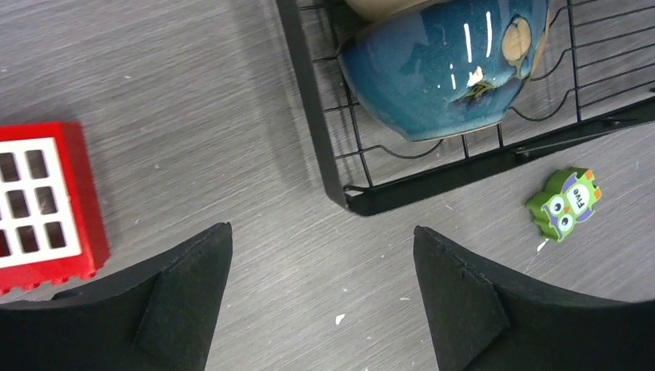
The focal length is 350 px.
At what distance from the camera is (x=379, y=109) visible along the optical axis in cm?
20.5

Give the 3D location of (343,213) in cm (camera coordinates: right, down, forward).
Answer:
(1.4, 2.3, 29.3)

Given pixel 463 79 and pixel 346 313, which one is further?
pixel 346 313

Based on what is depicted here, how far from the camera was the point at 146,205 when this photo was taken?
24.9 centimetres

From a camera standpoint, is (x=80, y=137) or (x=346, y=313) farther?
(x=346, y=313)

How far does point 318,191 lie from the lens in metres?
0.283

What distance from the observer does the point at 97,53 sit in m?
0.227

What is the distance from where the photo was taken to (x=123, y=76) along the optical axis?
9.19 inches

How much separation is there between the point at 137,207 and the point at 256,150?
0.309 ft

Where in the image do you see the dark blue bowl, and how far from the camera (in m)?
(437,72), 0.169 m

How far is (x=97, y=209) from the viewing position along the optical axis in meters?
0.237

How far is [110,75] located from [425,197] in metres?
0.230

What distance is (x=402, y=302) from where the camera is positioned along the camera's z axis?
12.69 inches

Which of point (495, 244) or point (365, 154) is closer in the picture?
point (365, 154)

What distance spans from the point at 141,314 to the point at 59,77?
0.222 m

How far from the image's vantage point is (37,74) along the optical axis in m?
0.220

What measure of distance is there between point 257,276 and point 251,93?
144mm

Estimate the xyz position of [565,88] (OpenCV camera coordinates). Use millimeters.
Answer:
(235, -96, 337)
